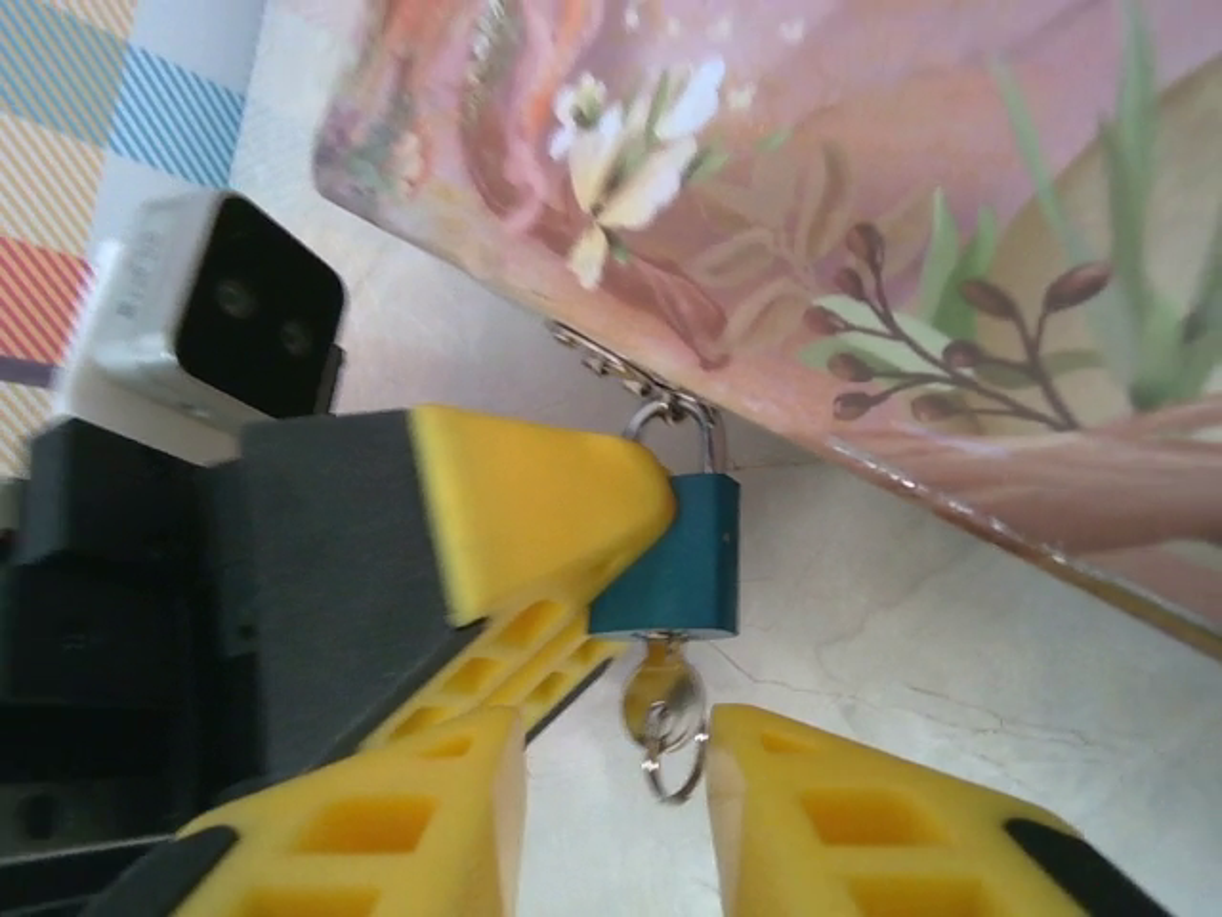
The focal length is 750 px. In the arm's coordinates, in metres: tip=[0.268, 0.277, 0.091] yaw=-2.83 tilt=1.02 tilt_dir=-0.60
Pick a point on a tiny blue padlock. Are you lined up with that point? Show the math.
Tiny blue padlock: at (680, 591)
Spot straight below the gripper: (905, 714)
Error right in the picture ~ -0.005 m
Error up in the picture ~ 0.021 m
Picture right, in the arm's axes = (cos(yaw), sin(yaw)) = (cos(-2.83), sin(-2.83)) = (-0.952, -0.307)
Picture up, in the arm's axes = (-sin(yaw), cos(yaw)) = (0.307, -0.952)
Move = error right * picture right + error up * picture up = -0.005 * (-0.952, -0.307) + 0.021 * (0.307, -0.952) = (0.011, -0.018) m
Target = tip + move = (0.268, 0.277) + (0.011, -0.018) = (0.279, 0.259) m
Length of the move = sqrt(0.011**2 + (-0.018)**2) = 0.021 m
Lined up (within 0.02 m)? 0.021 >= 0.02, so no
